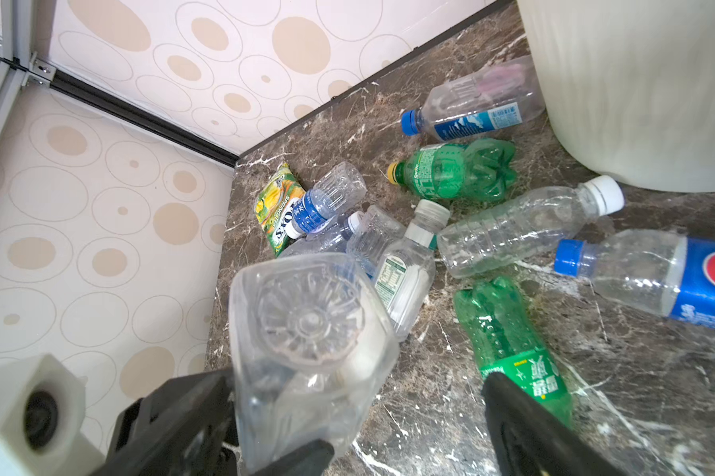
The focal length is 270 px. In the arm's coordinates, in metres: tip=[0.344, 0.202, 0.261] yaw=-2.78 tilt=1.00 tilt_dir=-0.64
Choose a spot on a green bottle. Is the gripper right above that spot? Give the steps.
Green bottle: at (508, 346)
Spot straight below the gripper: (491, 352)
Gap right in the image: about 0.013 m
Gap up in the image: about 0.005 m
Image right, in the arm's axes = (cos(yaw), sin(yaw)) = (cos(-2.78), sin(-2.78)) = (-0.935, -0.354)
Image up, in the arm's axes = (-sin(yaw), cos(yaw)) = (0.354, -0.935)
Move = gap right * image right + gap up * image up = 0.013 * (-0.935, -0.354) + 0.005 * (0.354, -0.935) = (-0.010, -0.009) m
Goal = tip + move = (0.344, 0.202) + (-0.010, -0.009) = (0.334, 0.193) m
Distance to move = sqrt((-0.010)^2 + (-0.009)^2) = 0.013 m
Lined up (within 0.02 m)? 0.013 < 0.02, so yes
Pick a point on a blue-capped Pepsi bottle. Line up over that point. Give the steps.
Blue-capped Pepsi bottle: at (667, 273)
Spot straight below the gripper: (491, 352)
Gap right in the image: about 0.118 m
Gap up in the image: about 0.051 m
Image right, in the arm's axes = (cos(yaw), sin(yaw)) = (cos(-2.78), sin(-2.78)) = (-0.935, -0.354)
Image up, in the arm's axes = (-sin(yaw), cos(yaw)) = (0.354, -0.935)
Move = gap right * image right + gap up * image up = 0.118 * (-0.935, -0.354) + 0.051 * (0.354, -0.935) = (-0.092, -0.089) m
Goal = tip + move = (0.344, 0.202) + (-0.092, -0.089) = (0.252, 0.113) m
Distance to move = sqrt((-0.092)^2 + (-0.089)^2) = 0.128 m
Lined up before the move (within 0.02 m)? 0.128 >= 0.02, so no
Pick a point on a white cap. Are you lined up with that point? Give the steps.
White cap: at (603, 187)
Spot straight below the gripper: (491, 352)
Gap right in the image: about 0.102 m
Gap up in the image: about 0.126 m
Image right, in the arm's axes = (cos(yaw), sin(yaw)) = (cos(-2.78), sin(-2.78)) = (-0.935, -0.354)
Image up, in the arm's axes = (-sin(yaw), cos(yaw)) = (0.354, -0.935)
Move = gap right * image right + gap up * image up = 0.102 * (-0.935, -0.354) + 0.126 * (0.354, -0.935) = (-0.051, -0.154) m
Goal = tip + move = (0.344, 0.202) + (-0.051, -0.154) = (0.293, 0.048) m
Distance to move = sqrt((-0.051)^2 + (-0.154)^2) = 0.162 m
Lined up (within 0.02 m)? 0.162 >= 0.02, so no
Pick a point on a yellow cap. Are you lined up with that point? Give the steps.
Yellow cap: at (392, 167)
Spot straight below the gripper: (491, 352)
Gap right in the image: about -0.103 m
Gap up in the image: about 0.223 m
Image right, in the arm's axes = (cos(yaw), sin(yaw)) = (cos(-2.78), sin(-2.78)) = (-0.935, -0.354)
Image up, in the arm's axes = (-sin(yaw), cos(yaw)) = (0.354, -0.935)
Move = gap right * image right + gap up * image up = -0.103 * (-0.935, -0.354) + 0.223 * (0.354, -0.935) = (0.175, -0.172) m
Goal = tip + move = (0.344, 0.202) + (0.175, -0.172) = (0.519, 0.030) m
Distance to move = sqrt(0.175^2 + (-0.172)^2) = 0.245 m
Lined up (within 0.02 m)? 0.245 >= 0.02, so no
